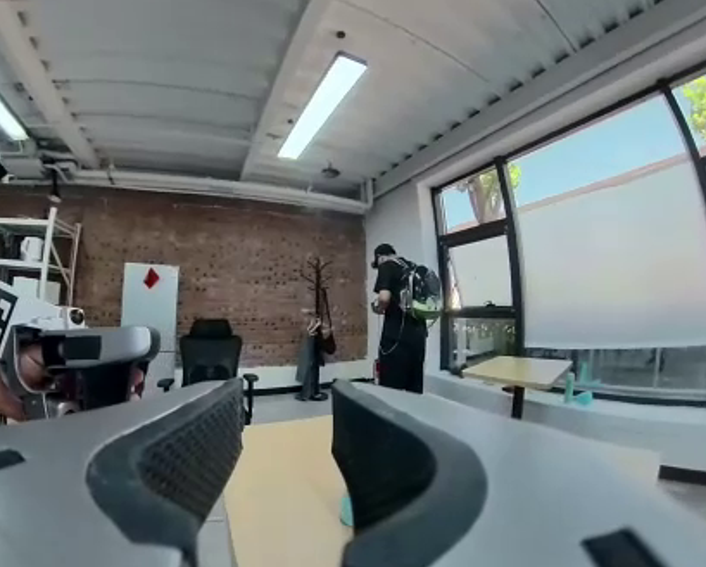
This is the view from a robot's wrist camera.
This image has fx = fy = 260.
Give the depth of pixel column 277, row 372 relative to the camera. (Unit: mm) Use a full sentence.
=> The distance between the lens and pixel column 277, row 372 is 3170 mm.
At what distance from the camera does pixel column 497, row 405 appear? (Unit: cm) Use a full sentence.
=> From the lens, pixel column 497, row 405 is about 221.5 cm away.
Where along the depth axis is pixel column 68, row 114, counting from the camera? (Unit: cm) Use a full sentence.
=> From the lens, pixel column 68, row 114 is about 112.5 cm away.
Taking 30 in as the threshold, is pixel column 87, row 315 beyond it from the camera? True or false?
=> true
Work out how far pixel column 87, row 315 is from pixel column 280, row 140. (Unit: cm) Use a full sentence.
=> Measured in 3D, the distance from pixel column 87, row 315 to pixel column 280, row 140 is 292.6 cm.
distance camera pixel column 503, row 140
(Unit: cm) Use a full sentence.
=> The depth of pixel column 503, row 140 is 213.9 cm.
